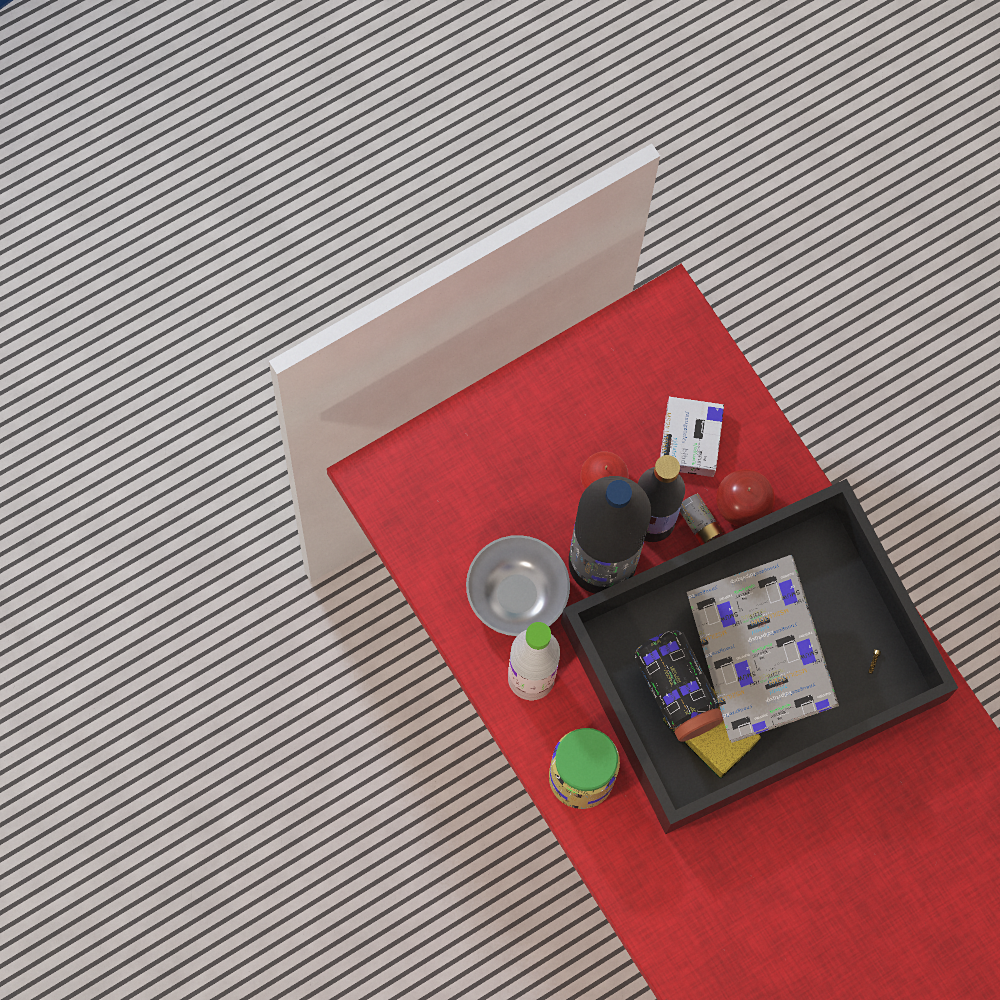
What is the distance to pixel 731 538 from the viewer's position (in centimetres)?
336.1

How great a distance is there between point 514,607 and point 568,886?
2.956 ft

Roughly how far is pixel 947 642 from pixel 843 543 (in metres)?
0.917

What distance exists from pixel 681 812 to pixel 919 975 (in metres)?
0.359

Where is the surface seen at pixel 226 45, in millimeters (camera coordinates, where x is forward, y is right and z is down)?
(4561, -467, -777)

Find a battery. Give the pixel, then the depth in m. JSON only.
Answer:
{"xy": [700, 519], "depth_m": 3.412}

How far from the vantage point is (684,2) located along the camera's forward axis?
4607 millimetres

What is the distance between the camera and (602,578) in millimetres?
3337

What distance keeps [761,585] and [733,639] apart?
3.02 inches

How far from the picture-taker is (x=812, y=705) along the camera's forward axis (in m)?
3.247

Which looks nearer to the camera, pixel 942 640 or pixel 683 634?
pixel 683 634

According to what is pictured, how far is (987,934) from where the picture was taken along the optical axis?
130.04 inches

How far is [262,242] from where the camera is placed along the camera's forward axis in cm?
446.0

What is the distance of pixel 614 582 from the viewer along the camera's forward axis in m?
3.360

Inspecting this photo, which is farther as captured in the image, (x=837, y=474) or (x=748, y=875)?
(x=837, y=474)

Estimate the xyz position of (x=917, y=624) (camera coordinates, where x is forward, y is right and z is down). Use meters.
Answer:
(3.336, 0.522, 0.156)

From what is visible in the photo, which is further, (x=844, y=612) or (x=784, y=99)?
(x=784, y=99)

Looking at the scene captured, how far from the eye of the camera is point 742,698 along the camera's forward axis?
328.1 centimetres
